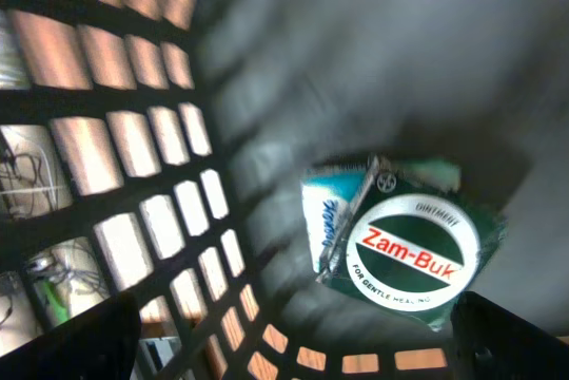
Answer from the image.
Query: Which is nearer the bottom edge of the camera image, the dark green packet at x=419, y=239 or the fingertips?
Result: The fingertips.
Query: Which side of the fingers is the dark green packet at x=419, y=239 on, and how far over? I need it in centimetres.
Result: 5.5 cm to the right.
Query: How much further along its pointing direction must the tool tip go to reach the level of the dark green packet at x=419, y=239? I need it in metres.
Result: 0.052 m.
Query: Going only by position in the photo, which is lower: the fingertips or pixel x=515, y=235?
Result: The fingertips.
